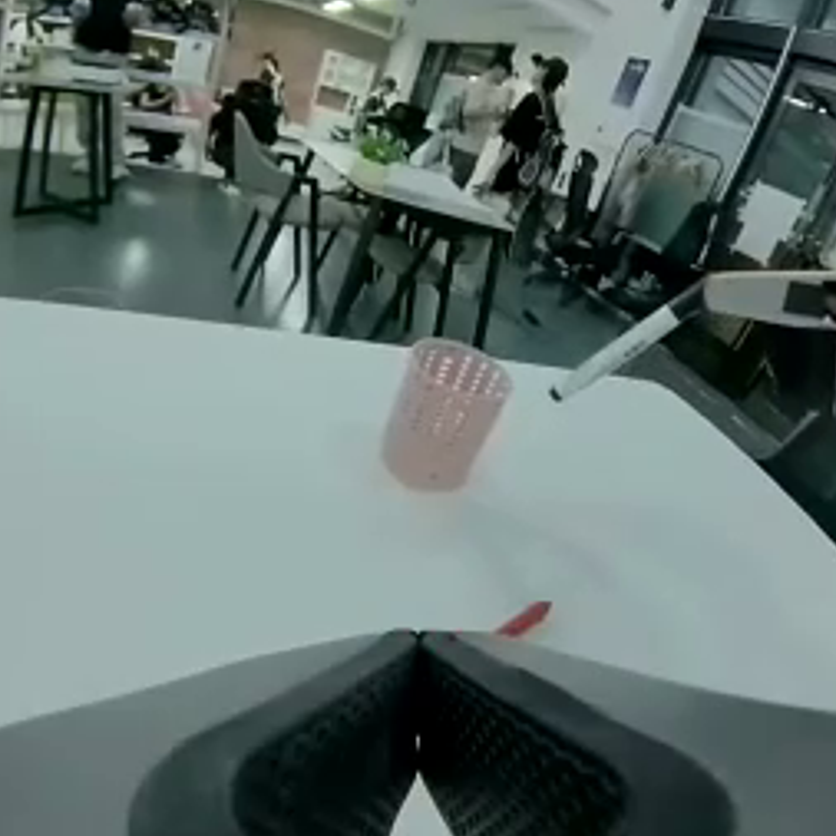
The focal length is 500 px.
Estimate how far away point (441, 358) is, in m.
0.424
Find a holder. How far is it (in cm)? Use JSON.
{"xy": [444, 411], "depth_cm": 38.0}
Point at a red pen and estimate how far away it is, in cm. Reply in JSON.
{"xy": [523, 619], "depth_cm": 31.5}
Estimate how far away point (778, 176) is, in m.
3.009
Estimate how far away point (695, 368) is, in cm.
350.1
